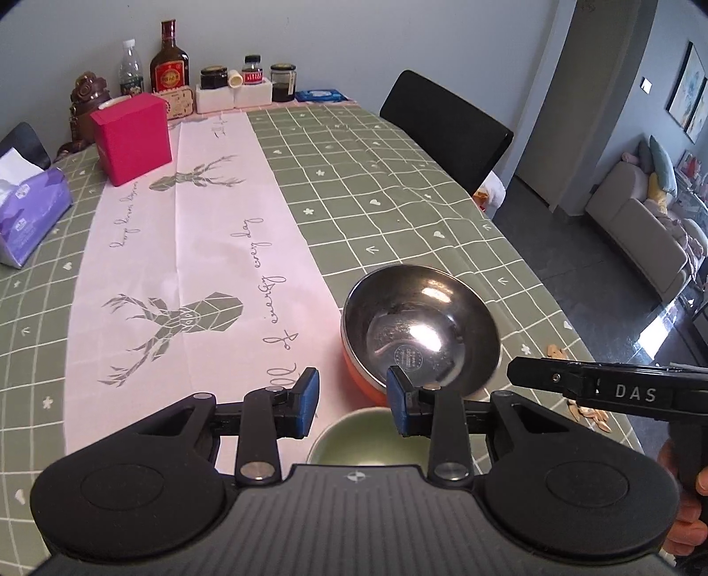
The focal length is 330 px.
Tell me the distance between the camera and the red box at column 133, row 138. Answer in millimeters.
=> 392
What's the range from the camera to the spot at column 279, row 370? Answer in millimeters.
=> 277
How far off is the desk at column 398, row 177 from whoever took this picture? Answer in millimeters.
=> 523
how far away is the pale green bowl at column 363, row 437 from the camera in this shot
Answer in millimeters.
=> 217
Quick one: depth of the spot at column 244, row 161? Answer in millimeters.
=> 497
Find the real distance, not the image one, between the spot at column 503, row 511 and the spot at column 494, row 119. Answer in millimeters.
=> 599
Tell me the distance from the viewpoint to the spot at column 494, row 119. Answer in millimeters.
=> 482
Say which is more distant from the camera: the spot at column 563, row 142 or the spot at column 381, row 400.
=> spot at column 563, row 142
